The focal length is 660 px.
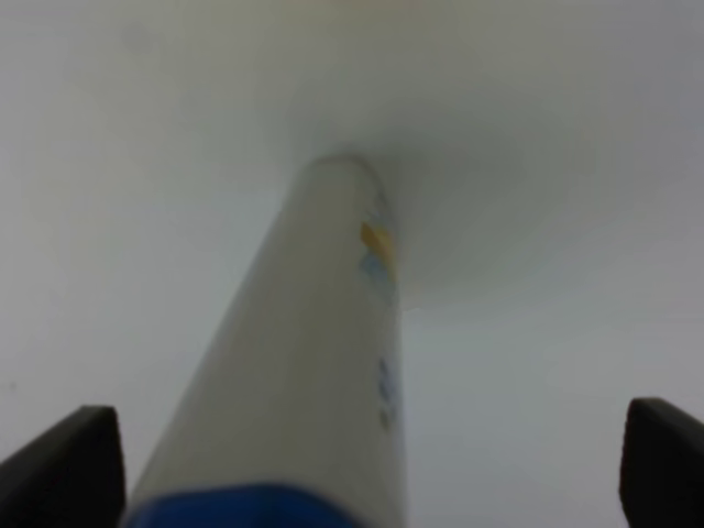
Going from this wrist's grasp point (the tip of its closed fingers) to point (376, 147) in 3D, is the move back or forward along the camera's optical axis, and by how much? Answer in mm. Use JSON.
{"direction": "forward", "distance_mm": 91}

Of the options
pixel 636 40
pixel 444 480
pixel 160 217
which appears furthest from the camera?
pixel 444 480

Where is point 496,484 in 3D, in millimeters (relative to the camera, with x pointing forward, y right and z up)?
(255, 56, -82)

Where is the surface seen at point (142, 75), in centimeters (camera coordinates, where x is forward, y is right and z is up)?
(20.5, -6.4, 5.9)

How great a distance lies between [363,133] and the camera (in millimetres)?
209

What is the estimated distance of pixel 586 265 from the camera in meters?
0.222

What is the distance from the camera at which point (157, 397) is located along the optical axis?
0.806 ft

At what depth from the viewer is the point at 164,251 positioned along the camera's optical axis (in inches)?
8.86

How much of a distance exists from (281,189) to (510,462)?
0.438 ft

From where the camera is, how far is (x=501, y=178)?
21.3cm

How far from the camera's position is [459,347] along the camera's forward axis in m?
0.235

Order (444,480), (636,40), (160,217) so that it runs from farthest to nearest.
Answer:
1. (444,480)
2. (160,217)
3. (636,40)

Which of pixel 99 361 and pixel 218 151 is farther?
pixel 99 361

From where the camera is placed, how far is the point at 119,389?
0.803 feet

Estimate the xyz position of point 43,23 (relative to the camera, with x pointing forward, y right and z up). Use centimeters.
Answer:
(20.0, -9.2, 7.4)

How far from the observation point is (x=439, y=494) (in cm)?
25.7

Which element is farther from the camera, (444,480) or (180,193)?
(444,480)

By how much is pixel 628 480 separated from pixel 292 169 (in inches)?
5.37

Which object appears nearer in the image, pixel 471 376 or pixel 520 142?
pixel 520 142

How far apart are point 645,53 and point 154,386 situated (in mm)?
197

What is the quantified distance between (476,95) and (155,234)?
11.4 cm

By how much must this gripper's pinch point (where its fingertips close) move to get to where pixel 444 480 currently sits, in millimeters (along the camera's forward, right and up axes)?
(135, 32, -50)

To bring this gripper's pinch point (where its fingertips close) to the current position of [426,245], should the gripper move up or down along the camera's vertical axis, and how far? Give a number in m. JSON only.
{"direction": "up", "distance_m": 0.039}

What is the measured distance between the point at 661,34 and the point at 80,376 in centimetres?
22.3

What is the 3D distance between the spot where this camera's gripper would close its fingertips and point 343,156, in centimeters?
11.4

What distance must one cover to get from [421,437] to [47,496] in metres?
0.174

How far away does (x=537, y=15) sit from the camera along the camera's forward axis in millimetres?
195
